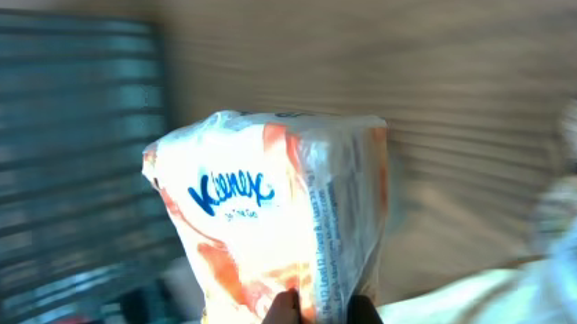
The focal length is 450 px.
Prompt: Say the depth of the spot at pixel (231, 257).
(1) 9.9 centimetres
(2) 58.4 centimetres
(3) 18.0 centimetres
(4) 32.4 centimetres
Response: 1

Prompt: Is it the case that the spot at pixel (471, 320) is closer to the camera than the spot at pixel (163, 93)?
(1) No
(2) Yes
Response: 2

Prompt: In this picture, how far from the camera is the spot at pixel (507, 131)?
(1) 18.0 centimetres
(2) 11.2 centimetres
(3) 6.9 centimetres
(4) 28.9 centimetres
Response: 1

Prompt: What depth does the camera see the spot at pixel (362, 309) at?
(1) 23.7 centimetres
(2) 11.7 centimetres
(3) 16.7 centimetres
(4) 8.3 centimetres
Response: 4

